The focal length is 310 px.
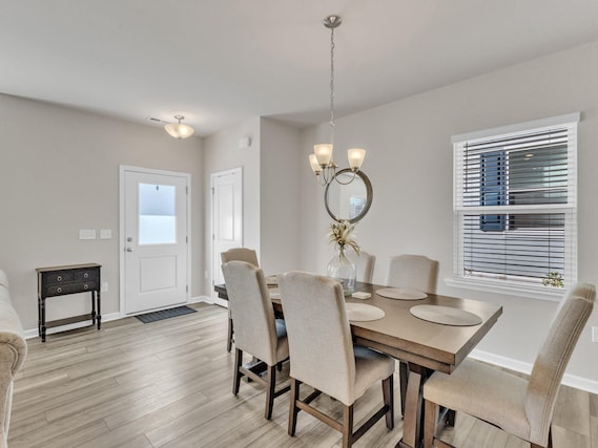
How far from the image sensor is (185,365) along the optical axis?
2.78 m

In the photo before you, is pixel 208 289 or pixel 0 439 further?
pixel 208 289

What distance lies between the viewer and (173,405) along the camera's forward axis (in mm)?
2187

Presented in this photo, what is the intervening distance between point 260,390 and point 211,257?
2.80 meters

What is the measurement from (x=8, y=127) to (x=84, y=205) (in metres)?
1.09

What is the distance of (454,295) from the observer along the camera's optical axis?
124 inches

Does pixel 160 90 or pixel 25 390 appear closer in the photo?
pixel 25 390

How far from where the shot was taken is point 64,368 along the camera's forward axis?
2695 mm

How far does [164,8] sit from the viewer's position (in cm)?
197

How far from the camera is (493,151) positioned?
9.69 ft

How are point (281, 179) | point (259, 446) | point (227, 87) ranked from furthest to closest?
point (281, 179) → point (227, 87) → point (259, 446)

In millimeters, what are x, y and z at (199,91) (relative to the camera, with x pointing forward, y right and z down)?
(3248, -1071, -1413)

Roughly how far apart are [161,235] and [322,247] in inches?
94.6

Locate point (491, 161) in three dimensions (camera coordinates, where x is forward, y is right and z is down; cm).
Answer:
(297, 180, -59)

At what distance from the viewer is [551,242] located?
8.78 ft

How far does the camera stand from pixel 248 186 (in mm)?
4205

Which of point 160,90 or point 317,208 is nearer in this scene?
point 160,90

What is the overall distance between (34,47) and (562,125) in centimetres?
427

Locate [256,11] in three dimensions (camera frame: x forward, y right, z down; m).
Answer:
(2.02, -0.28, -1.40)

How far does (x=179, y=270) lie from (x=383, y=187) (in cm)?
326

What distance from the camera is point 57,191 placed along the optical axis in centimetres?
360

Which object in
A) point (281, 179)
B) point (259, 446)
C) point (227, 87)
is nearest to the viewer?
point (259, 446)

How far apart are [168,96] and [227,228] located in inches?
77.3
